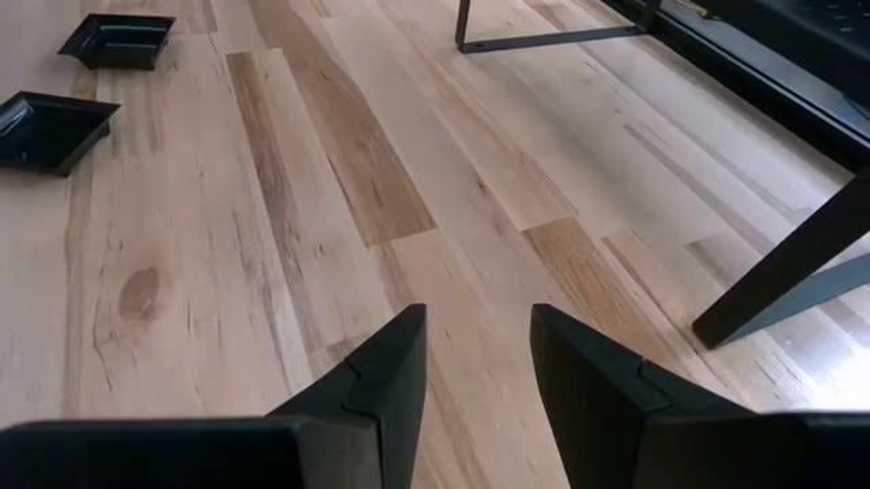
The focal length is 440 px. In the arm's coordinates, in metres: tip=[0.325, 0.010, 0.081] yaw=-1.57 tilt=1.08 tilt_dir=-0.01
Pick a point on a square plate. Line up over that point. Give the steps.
Square plate: pixel (52, 127)
Where the gripper would land: (465, 446)
Error right in the picture ≈ -0.252 m
Error up in the picture ≈ 0.174 m
Picture right, in the arm's axes = (cos(yaw), sin(yaw)) = (cos(-1.57), sin(-1.57)) = (0.001, -1.000)
Picture up, in the arm's axes = (-sin(yaw), cos(yaw)) = (1.000, 0.001)
Move = error right × picture right + error up × picture up = -0.252 × (0.001, -1.000) + 0.174 × (1.000, 0.001) = (0.174, 0.252) m
New position = tip + move = (0.325, 0.010) + (0.174, 0.252) = (0.499, 0.262) m
Length of the move = √(0.174² + 0.252²) = 0.306 m
Lined up already (within 0.02 m)? 0.306 ≥ 0.02, so no
